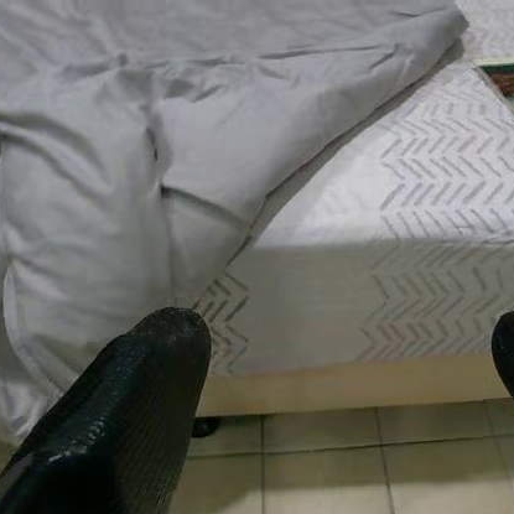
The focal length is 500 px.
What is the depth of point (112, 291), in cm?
39.8
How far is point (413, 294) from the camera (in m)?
0.51
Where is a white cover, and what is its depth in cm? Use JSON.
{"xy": [436, 223], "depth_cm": 47.2}
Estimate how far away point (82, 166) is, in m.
0.40
